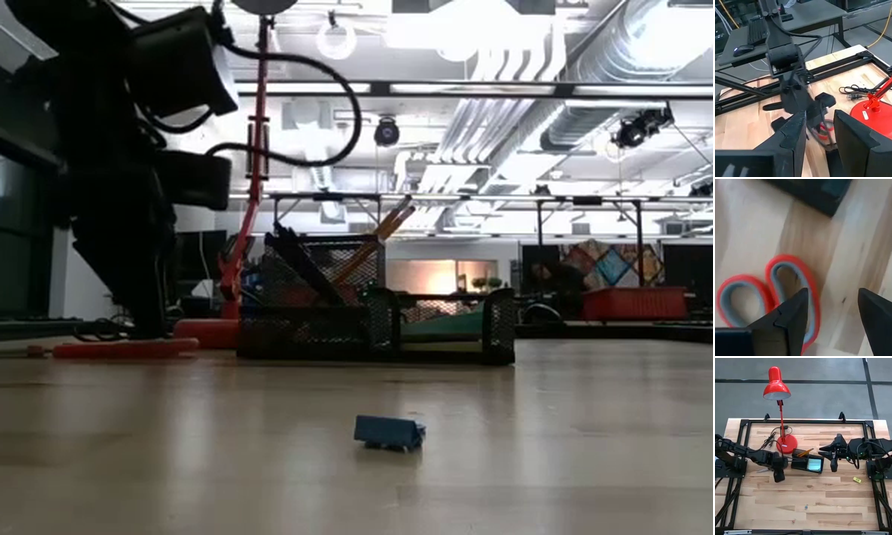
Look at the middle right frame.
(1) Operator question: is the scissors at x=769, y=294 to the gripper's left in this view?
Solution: Yes.
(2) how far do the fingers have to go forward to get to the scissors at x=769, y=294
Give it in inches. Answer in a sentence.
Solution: Counting only the direction the gripper points, the scissors at x=769, y=294 is ahead of the jaw tips by 0.3 in.
